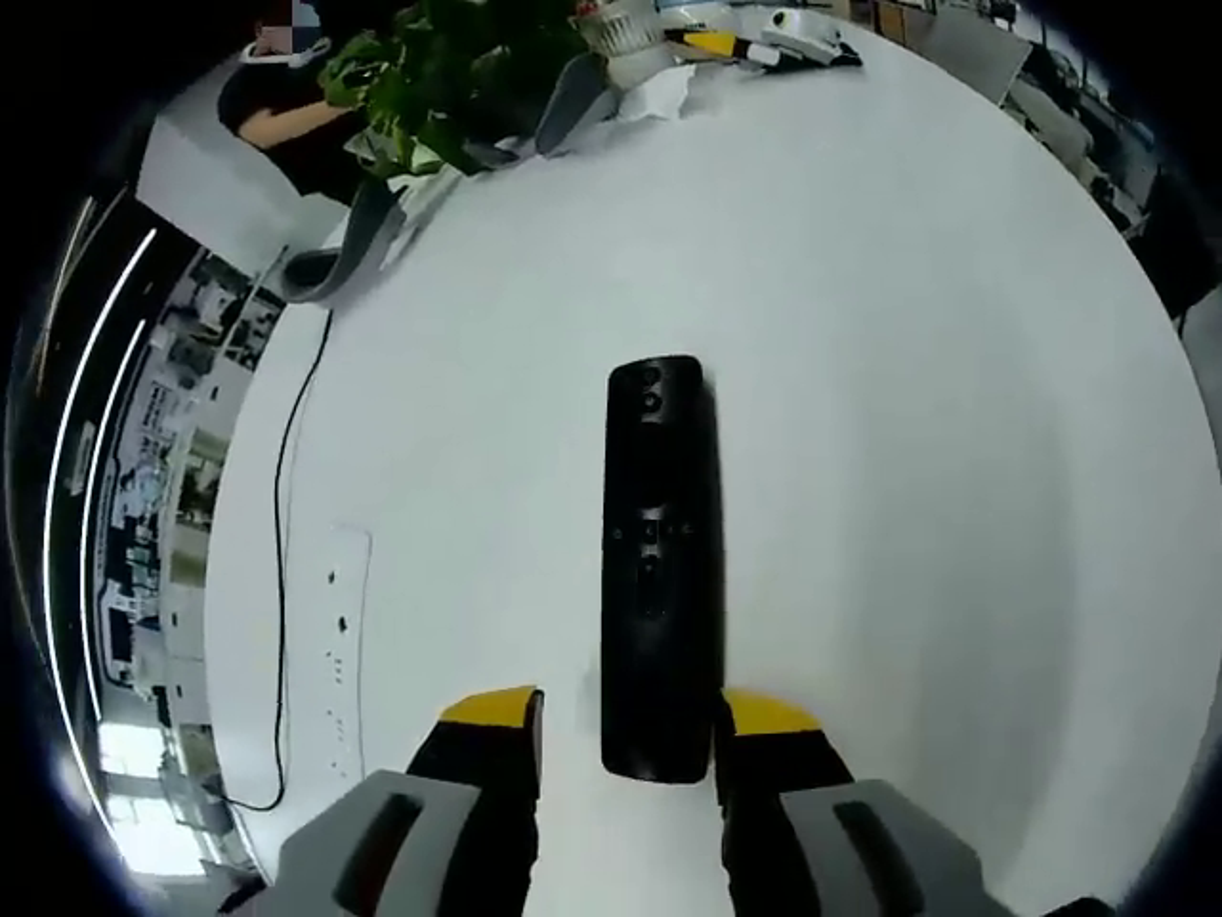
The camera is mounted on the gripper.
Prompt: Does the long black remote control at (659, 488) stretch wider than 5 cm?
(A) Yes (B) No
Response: B

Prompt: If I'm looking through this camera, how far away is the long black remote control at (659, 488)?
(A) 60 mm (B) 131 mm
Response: B

